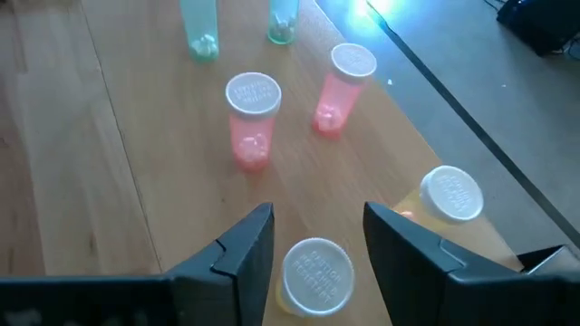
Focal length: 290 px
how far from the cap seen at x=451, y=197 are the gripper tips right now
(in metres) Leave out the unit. 0.061
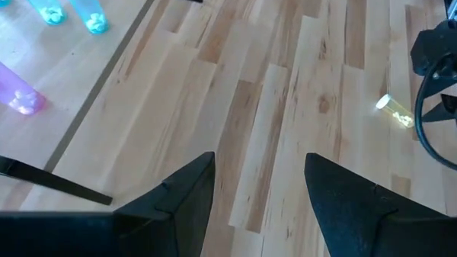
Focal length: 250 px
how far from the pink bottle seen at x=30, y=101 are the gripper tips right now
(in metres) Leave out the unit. 0.221
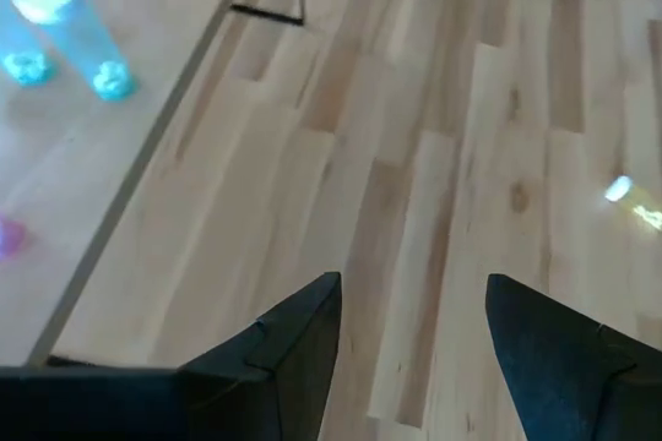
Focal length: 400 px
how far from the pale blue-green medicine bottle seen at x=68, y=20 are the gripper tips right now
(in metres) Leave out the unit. 0.203
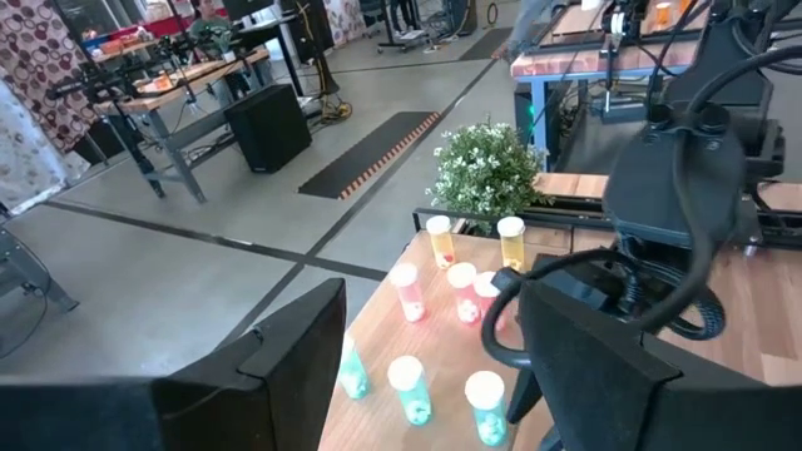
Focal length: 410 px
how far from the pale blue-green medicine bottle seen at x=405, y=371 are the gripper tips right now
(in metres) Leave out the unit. 0.225
